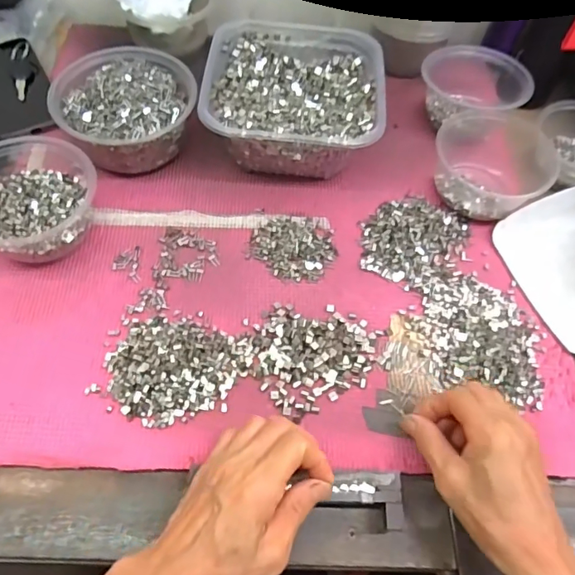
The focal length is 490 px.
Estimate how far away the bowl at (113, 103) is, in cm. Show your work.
Opposite edges: (46, 104), (195, 104)
Actual span ≈ 15.1 cm
Span in the image = 195 − 46 = 149 px
Distance = focal length × actual span / span in the image = 490 × 15.1 / 149 = 49.7 cm
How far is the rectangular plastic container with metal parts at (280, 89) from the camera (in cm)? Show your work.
Opposite edges: (198, 99), (386, 99)
Actual span ≈ 19.8 cm
Span in the image = 386 − 198 = 188 px
Distance = focal length × actual span / span in the image = 490 × 19.8 / 188 = 51.6 cm
